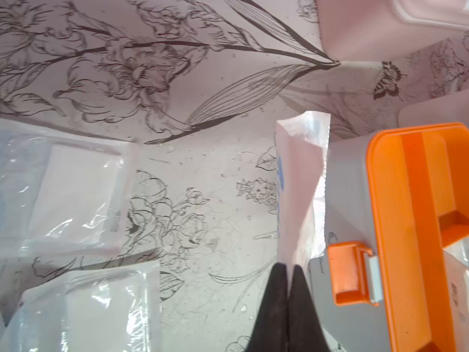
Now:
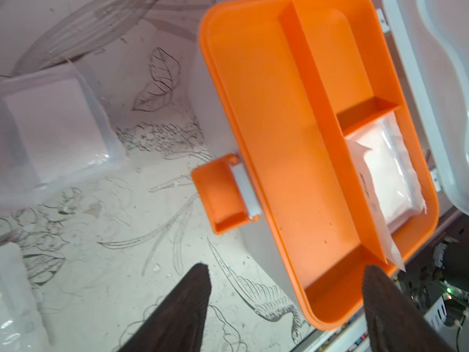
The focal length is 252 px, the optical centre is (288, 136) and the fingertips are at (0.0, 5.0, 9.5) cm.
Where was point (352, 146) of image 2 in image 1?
[447, 257]
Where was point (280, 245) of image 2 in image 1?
[392, 327]
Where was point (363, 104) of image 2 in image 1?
[448, 216]
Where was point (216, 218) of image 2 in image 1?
[336, 290]
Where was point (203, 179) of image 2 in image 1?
[336, 257]
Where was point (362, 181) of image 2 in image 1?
[452, 291]
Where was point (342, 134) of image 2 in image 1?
[441, 245]
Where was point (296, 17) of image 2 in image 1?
[421, 144]
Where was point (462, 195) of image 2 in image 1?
out of view
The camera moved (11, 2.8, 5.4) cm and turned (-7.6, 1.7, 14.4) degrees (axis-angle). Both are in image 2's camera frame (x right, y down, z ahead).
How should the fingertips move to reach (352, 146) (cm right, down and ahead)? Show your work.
Match in image 1: (447, 257)
Lens distortion: small
Corrected for the turn = (447, 257) rotated by (7.6, -1.7, -14.4) degrees = (450, 178)
Shift in x = 450 - 352 = 98 px
Pixels from centre = 450 - 288 = 162 px
Depth = (focal length × move right - pixels from centre × move ahead) / shift = (252 × 11 - 162 × 5.4) / 98 = (2772 - 874.8) / 98 = 1897.2 / 98 = 19.4 cm
Right of the camera = (x - centre x) × depth / focal length = (352 - 288) × 19.4 / 252 = 4.9 cm
Down from the camera = (y - centre y) × depth / focal length = (146 - 136) × 19.4 / 252 = 0.8 cm
From the fingertips = (right, down, depth) - fingertips = (4.9, 0.8, 19.4) - (0.0, 5.0, 9.5) = (4.9, -4.2, 9.9) cm
Is that point where the fingertips would close? no
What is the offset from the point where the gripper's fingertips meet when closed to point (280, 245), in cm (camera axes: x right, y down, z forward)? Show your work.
Match in image 1: (392, 327)
Lens distortion: small
Corrected for the turn = (392, 327) rotated by (7.6, -1.7, -14.4) degrees = (412, 250)
Shift in x = 412 - 280 = 132 px
Pixels from centre = 412 - 288 = 124 px
Depth = (focal length × move right - pixels from centre × move ahead) / shift = (252 × 11 - 124 × 5.4) / 132 = (2772 - 669.6) / 132 = 2102.4 / 132 = 15.9 cm
Right of the camera ≈ -0.5 cm
Down from the camera ≈ 6.5 cm
From the fingertips = (right, down, depth) - fingertips = (-0.5, 6.5, 15.9) - (0.0, 5.0, 9.5) = (-0.5, 1.5, 6.4) cm
Is that point where the fingertips would close? no
